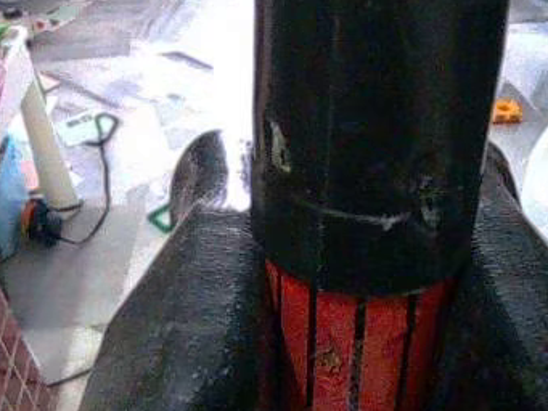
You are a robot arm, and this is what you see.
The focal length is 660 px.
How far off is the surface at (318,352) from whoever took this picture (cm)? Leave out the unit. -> 6.8
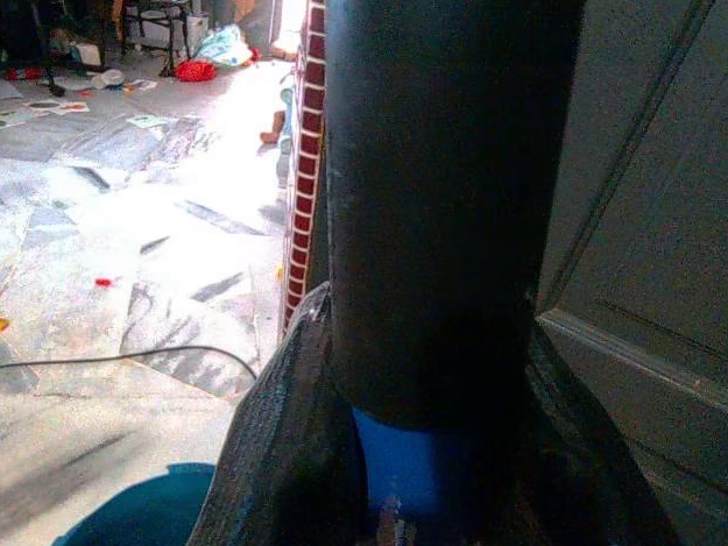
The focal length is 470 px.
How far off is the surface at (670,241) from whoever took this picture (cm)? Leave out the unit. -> 33.9
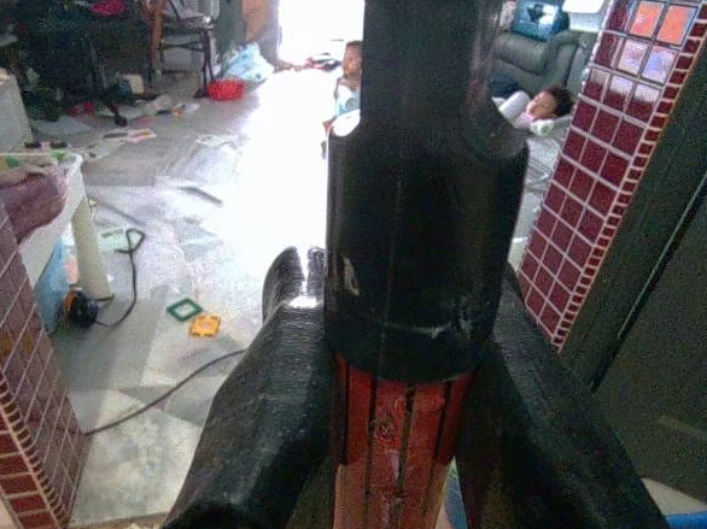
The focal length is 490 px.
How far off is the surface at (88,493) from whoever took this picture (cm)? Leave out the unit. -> 90.3
